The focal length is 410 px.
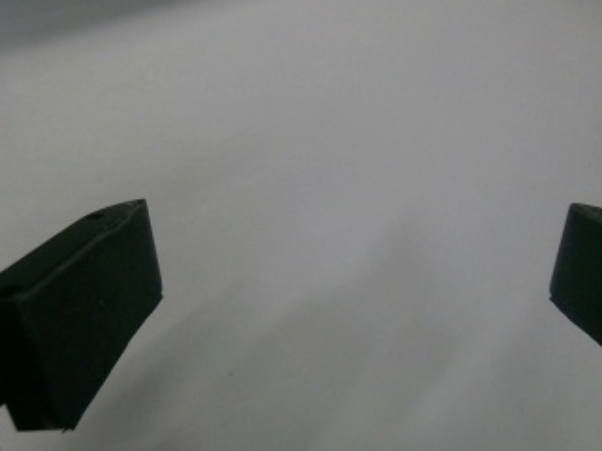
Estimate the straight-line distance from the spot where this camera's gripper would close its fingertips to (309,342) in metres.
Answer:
0.038

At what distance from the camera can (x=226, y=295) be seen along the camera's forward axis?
127 mm

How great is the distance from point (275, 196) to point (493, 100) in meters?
0.128

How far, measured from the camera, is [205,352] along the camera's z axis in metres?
0.117

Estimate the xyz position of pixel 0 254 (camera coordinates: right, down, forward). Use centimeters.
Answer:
(-8.7, 0.9, 12.4)

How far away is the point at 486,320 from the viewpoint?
13.4 centimetres

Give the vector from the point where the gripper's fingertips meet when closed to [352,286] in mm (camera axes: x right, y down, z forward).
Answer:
(0, 18, 23)

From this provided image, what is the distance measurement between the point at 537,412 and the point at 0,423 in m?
0.138

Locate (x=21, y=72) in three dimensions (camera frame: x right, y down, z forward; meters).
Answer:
(-0.107, -0.059, 0.163)

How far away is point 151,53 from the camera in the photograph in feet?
0.590

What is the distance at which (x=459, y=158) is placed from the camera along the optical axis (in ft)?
0.569

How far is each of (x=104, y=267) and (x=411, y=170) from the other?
0.414 feet

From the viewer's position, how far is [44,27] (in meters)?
0.178

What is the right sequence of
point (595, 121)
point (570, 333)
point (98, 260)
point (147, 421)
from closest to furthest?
point (98, 260)
point (147, 421)
point (570, 333)
point (595, 121)

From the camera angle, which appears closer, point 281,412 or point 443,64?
point 281,412

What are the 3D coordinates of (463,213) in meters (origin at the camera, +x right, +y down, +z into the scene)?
(0.064, -0.005, 0.157)

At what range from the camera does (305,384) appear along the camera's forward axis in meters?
0.116

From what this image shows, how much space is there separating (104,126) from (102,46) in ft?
0.154

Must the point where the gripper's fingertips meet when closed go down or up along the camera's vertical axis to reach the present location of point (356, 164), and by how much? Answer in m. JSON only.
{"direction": "up", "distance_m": 0.027}

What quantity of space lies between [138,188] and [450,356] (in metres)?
0.117

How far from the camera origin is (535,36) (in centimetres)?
23.7

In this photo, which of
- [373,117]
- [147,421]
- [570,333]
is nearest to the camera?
[147,421]

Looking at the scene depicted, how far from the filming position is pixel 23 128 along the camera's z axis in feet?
0.489

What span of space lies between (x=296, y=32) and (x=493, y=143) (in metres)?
0.110

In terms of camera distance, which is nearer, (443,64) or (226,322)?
(226,322)

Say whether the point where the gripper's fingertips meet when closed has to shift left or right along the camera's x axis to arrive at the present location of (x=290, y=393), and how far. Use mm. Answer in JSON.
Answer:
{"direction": "left", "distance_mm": 20}

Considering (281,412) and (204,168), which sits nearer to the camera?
(281,412)
